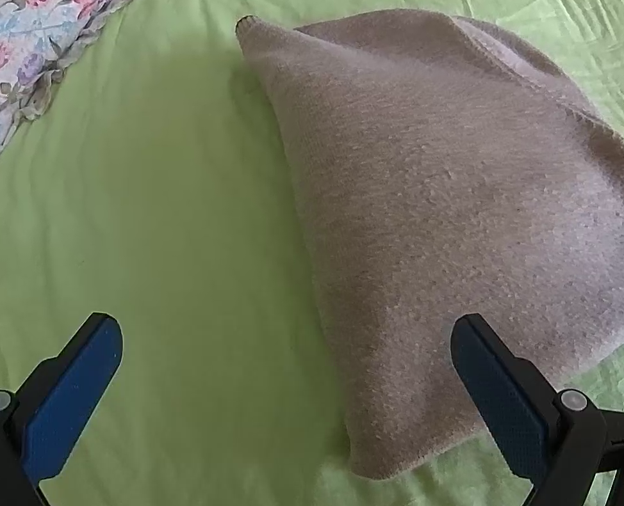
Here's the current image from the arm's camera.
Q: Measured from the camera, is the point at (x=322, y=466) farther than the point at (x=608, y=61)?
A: No
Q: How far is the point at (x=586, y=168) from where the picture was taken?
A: About 192 millimeters
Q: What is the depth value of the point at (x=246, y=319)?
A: About 222 millimeters
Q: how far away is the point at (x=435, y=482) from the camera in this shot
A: About 170 millimeters
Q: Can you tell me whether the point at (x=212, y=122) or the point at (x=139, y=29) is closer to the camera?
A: The point at (x=212, y=122)
